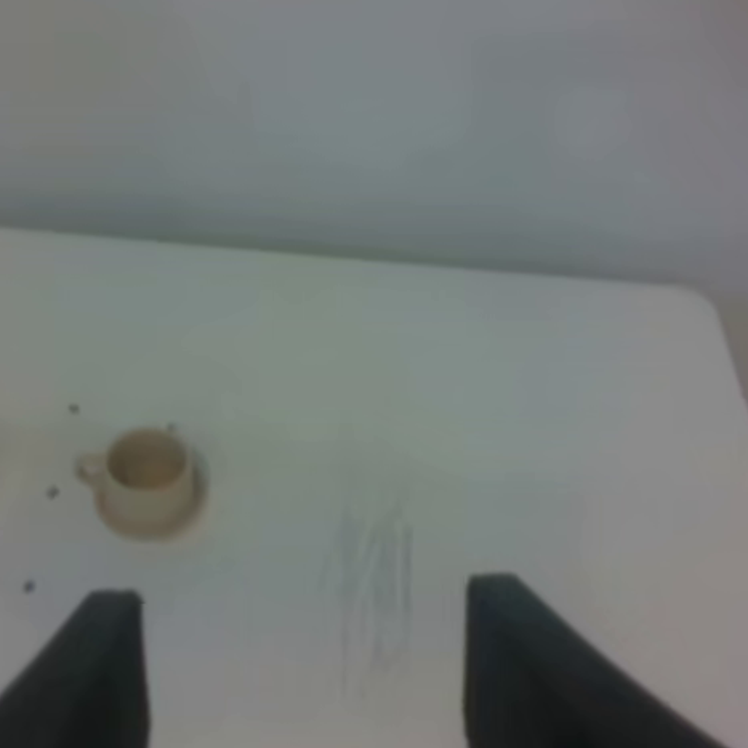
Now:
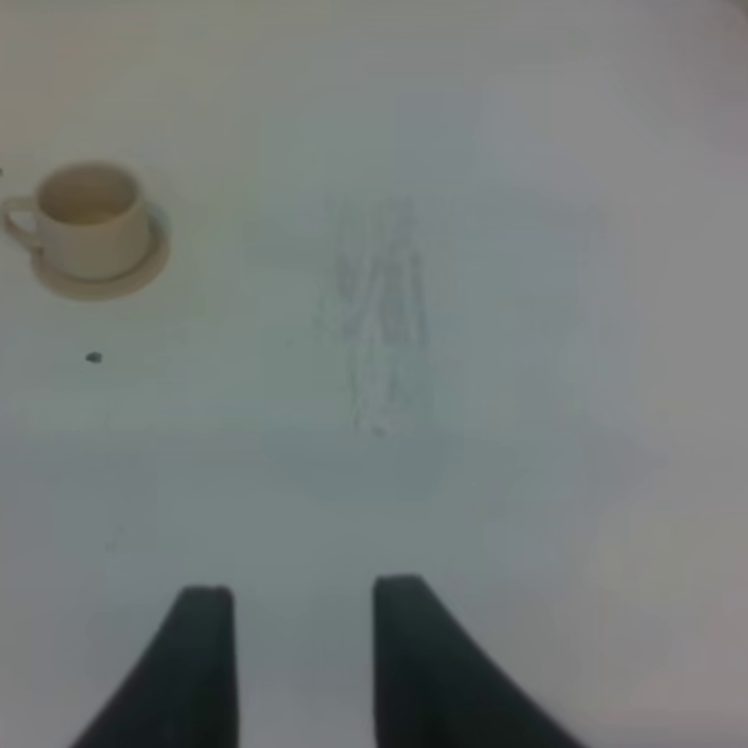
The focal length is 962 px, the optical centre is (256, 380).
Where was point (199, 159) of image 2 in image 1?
[239, 411]
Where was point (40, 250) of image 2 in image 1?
[103, 494]
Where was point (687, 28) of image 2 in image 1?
[663, 324]
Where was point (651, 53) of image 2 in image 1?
[628, 347]
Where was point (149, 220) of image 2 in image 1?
[193, 473]
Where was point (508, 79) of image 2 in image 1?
[504, 360]
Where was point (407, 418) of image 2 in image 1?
[385, 685]
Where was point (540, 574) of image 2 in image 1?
out of view
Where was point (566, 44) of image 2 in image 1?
[557, 330]
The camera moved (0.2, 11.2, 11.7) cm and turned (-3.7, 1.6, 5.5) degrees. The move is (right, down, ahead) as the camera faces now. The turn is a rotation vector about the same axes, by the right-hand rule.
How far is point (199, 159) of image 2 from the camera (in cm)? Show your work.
Match in image 1: (239, 411)
Lens distortion: small
Without the rotation = (239, 411) rotated by (3.7, -1.6, -5.5) degrees = (212, 352)
Parallax in y = 352 - 159 = 193 px
Pixels from centre = 352 - 380 = -28 px
Depth = (focal length * move down - pixels from centre * move ahead) / parallax = (962 * 11.2 - (-28) * 11.7) / 193 = (10774.4 - (-327.6)) / 193 = 11102 / 193 = 57.5 cm
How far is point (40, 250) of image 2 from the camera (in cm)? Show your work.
Match in image 1: (103, 494)
Lens distortion: small
Without the rotation = (103, 494) rotated by (3.7, -1.6, -5.5) degrees = (85, 447)
Parallax in y = 447 - 250 = 197 px
Pixels from centre = 447 - 380 = 67 px
Depth = (focal length * move down - pixels from centre * move ahead) / parallax = (962 * 11.2 - 67 * 11.7) / 197 = (10774.4 - 783.9) / 197 = 9990.5 / 197 = 50.7 cm
